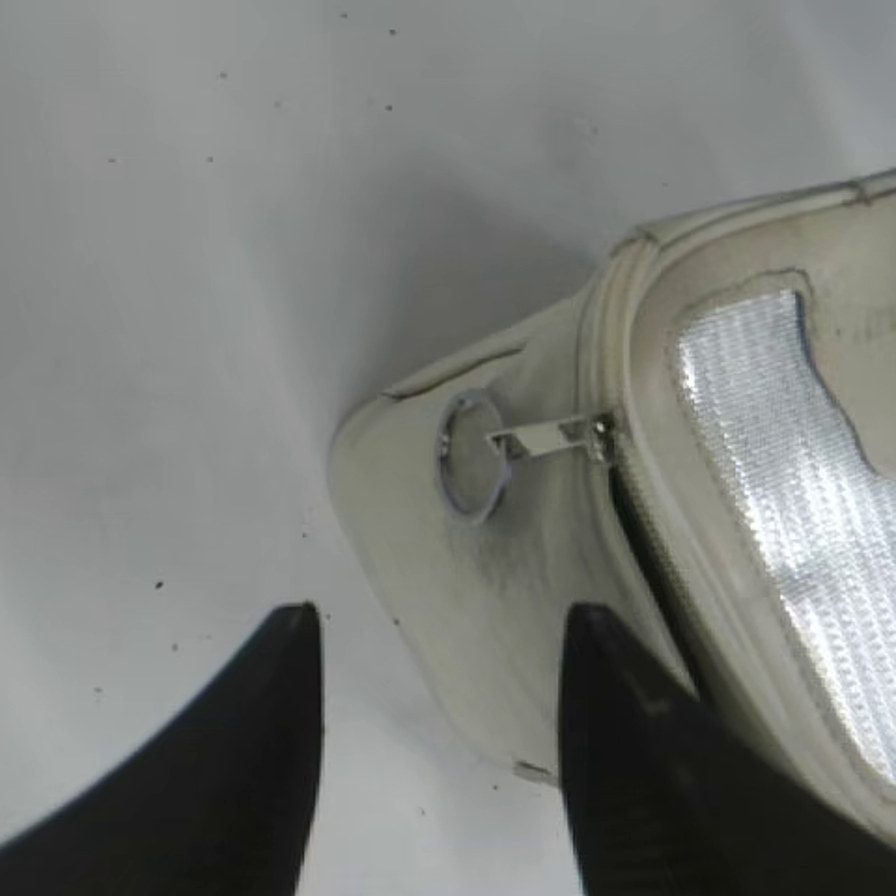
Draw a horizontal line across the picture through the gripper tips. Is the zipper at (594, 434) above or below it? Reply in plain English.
The zipper at (594, 434) appears above the gripper tips in the picture.
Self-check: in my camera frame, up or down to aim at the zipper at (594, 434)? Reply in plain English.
Up, toward the zipper at (594, 434).
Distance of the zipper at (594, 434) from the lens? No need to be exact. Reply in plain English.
Approximately 17 cm.
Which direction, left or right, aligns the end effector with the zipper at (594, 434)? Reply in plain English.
Should be right.
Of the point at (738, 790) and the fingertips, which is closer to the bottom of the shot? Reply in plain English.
The point at (738, 790) is closer to the bottom edge than the fingertips.
